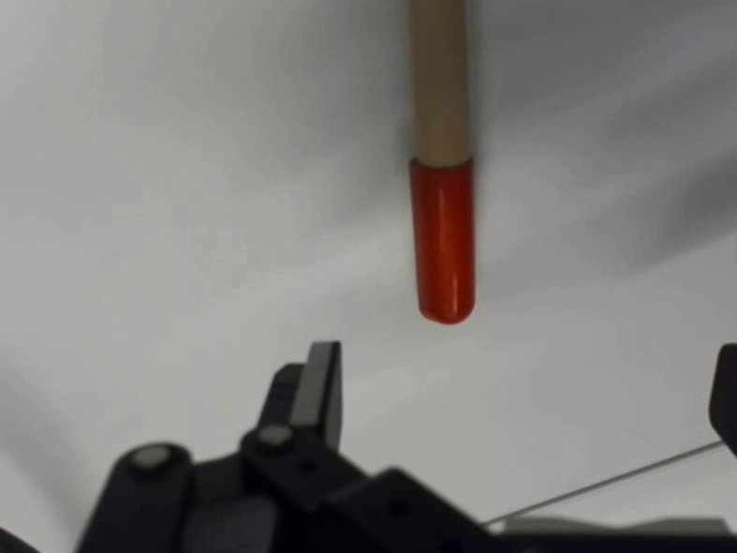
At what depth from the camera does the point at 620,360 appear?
21.4cm

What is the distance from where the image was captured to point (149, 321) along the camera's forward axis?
218 millimetres

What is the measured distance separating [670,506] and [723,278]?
0.096 metres

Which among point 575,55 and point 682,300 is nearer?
point 575,55

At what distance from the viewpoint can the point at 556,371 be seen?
218 mm

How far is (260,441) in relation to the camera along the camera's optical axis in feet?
0.368

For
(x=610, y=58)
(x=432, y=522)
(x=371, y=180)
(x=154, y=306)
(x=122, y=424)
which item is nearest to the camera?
(x=432, y=522)

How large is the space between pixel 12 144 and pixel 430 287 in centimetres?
12.0

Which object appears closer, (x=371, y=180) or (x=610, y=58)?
(x=610, y=58)

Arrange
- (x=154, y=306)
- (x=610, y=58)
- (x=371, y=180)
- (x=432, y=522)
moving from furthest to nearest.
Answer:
(x=154, y=306)
(x=371, y=180)
(x=610, y=58)
(x=432, y=522)

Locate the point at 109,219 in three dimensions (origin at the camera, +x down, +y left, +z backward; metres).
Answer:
(-0.016, 0.074, -0.201)

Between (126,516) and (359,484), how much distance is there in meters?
0.032

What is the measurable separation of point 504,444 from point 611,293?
0.068 m

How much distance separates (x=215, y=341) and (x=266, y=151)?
0.067 meters

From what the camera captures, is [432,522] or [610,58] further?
[610,58]

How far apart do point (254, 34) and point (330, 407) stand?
9.7cm

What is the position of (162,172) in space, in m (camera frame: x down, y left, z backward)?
(-0.029, 0.057, -0.193)

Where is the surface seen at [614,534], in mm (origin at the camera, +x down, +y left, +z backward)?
(36, -35, -95)

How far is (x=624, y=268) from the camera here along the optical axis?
19.7 cm

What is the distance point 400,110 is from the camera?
179 mm

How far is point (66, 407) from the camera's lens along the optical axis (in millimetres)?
239

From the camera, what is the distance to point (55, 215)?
202 mm

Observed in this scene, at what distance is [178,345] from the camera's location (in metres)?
0.223
